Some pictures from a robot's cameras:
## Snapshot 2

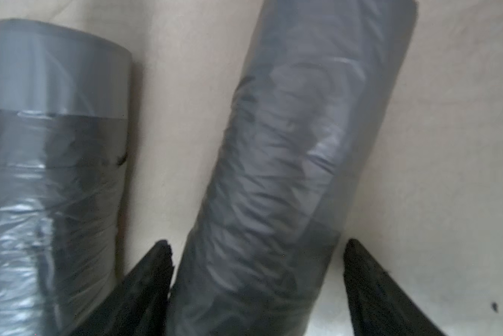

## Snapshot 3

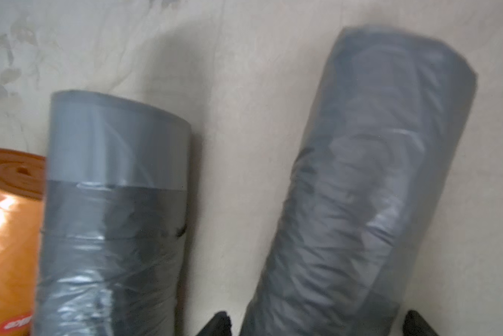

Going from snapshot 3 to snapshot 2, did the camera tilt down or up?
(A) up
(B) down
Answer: B
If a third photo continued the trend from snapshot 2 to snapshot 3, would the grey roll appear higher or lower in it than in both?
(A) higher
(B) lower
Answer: B
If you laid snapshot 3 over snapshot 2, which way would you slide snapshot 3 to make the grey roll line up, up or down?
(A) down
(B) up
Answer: B
